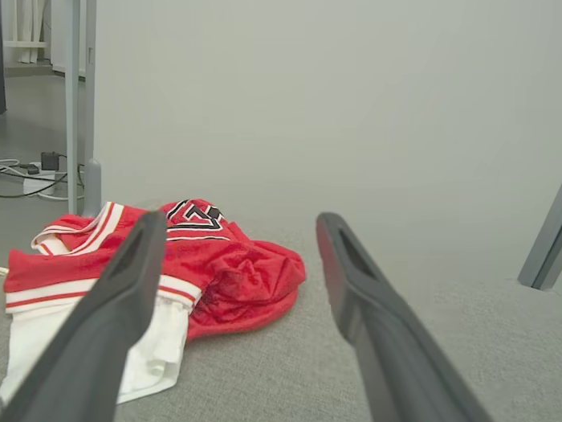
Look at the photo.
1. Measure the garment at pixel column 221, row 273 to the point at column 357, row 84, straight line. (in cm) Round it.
54 centimetres
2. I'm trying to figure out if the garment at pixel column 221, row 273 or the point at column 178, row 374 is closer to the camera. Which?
the point at column 178, row 374
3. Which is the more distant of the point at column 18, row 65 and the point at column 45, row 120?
the point at column 18, row 65
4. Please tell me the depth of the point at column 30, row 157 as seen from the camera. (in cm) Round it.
151 centimetres
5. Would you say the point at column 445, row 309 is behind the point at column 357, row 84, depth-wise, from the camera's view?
no
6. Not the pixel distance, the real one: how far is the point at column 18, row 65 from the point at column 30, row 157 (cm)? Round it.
205 centimetres
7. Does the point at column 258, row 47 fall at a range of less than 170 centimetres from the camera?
yes
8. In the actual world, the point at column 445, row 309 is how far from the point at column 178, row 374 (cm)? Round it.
26 centimetres
